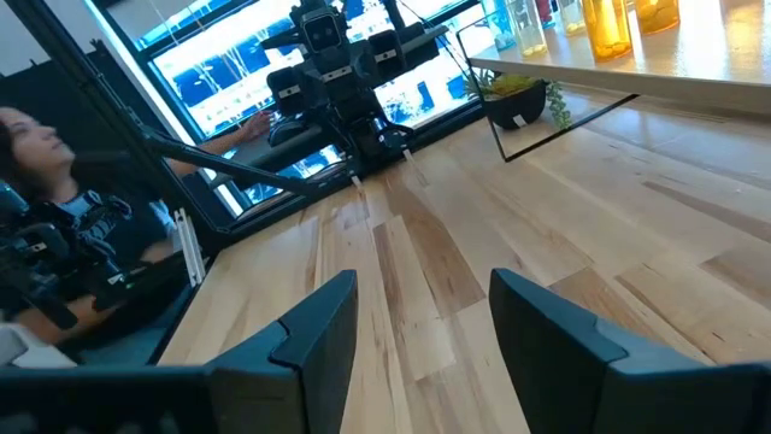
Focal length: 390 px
Query: How far is the bottle @ (606, 18) from the end effector fingertips?
Result: 223 mm
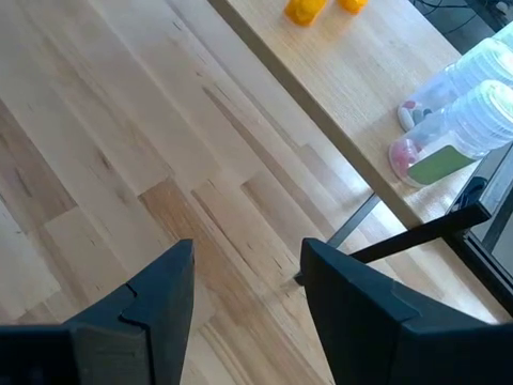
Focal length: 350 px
Query: How far is the orange bottle @ (300, 15) from the end effector fingertips?
Result: 192 mm
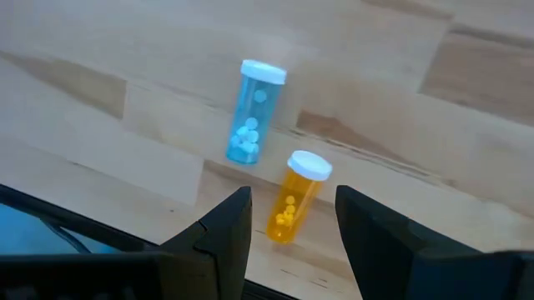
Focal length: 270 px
Query: How far is the blue bottle @ (264, 76) from the end effector fingertips?
Result: 78 mm
